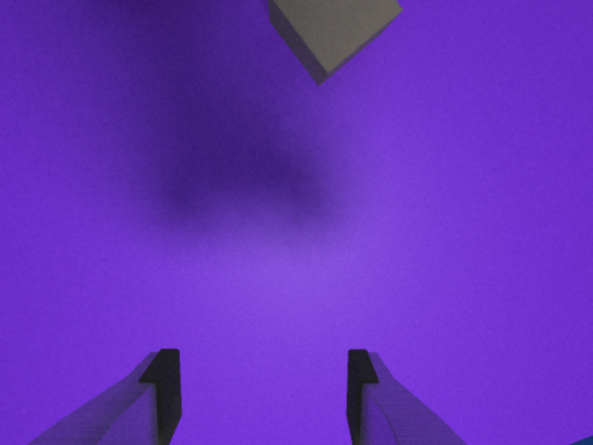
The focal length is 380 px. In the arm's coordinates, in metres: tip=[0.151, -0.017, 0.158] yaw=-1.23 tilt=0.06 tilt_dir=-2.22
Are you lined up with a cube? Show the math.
Cube: at (330, 30)
Going straight down, the gripper lands at: (271, 265)
Offset right in the picture ≈ 0.032 m
Offset up in the picture ≈ 0.142 m
Picture right, in the arm's axes = (cos(yaw), sin(yaw)) = (cos(-1.23), sin(-1.23)) = (0.334, -0.942)
Picture up, in the arm's axes = (-sin(yaw), cos(yaw)) = (0.942, 0.334)
Move = offset right · picture right + offset up · picture up = 0.032 · (0.334, -0.942) + 0.142 · (0.942, 0.334) = (0.144, 0.017) m
New position = tip + move = (0.151, -0.017) + (0.144, 0.017) = (0.295, 0.000) m
Length of the move = √(0.144² + 0.017²) = 0.145 m
Lined up (within 0.02 m)? 0.145 ≥ 0.02, so no
